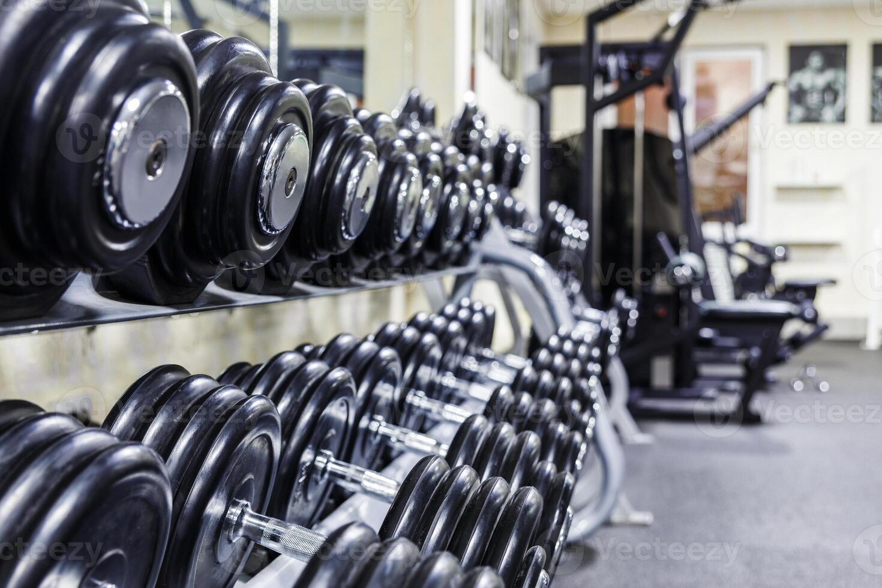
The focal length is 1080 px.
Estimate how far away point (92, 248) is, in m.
0.818
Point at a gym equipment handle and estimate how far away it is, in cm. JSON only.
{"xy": [272, 533], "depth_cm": 102.7}
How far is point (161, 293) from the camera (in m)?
0.979
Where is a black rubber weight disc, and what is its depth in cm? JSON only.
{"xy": [315, 441], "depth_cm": 119.7}
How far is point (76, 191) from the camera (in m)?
0.799
